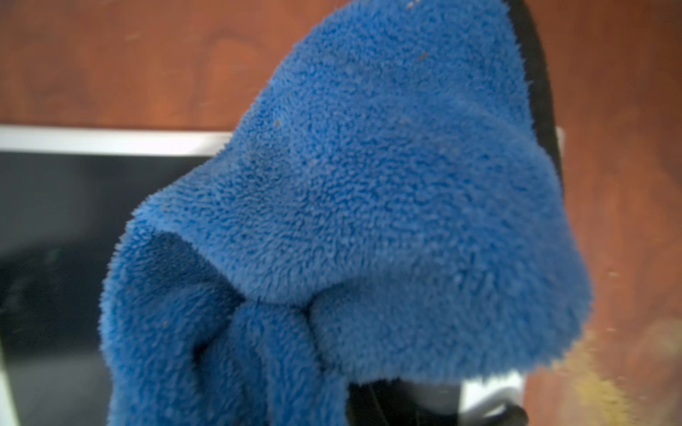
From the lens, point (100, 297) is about 0.10 metres away.
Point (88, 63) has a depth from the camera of 0.09 metres.
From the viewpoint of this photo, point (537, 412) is 0.12 metres away.
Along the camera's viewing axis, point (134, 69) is 0.09 metres out.
